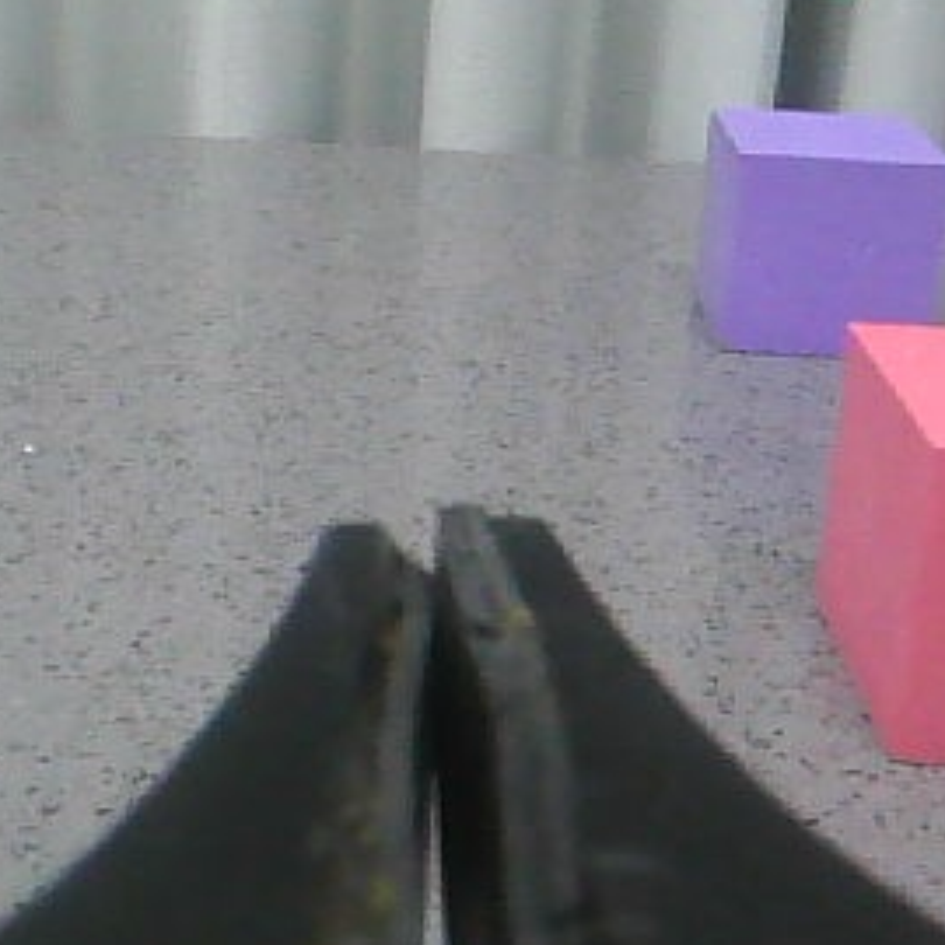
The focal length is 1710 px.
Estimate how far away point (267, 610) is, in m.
0.341
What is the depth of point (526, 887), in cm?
8.1
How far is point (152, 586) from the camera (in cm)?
34.7
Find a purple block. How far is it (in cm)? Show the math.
Location: (831, 201)
Edge pixels: (819, 355), (834, 114)
Size in pixels = √((834 − 819)² + (355 − 114)²) = 241 px
Physical size ≈ 7.4 cm
Distance = focal length × physical size / size in pixels = 1710 × 7.4 / 241 = 52.5 cm
